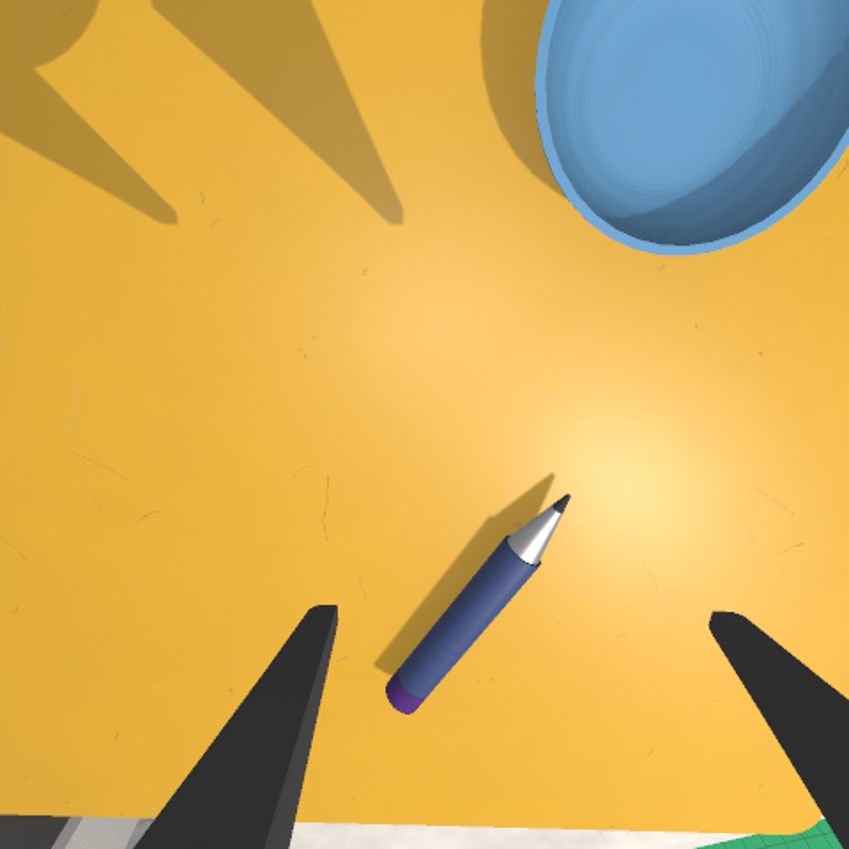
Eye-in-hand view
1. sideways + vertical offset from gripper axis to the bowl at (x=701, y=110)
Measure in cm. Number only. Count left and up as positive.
-7.0, 10.2
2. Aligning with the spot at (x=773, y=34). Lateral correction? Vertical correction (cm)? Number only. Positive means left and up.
-8.7, 12.2
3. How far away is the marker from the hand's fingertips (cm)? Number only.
13.2
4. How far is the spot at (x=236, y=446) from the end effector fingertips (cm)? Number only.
15.1
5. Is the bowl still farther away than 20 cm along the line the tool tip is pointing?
no
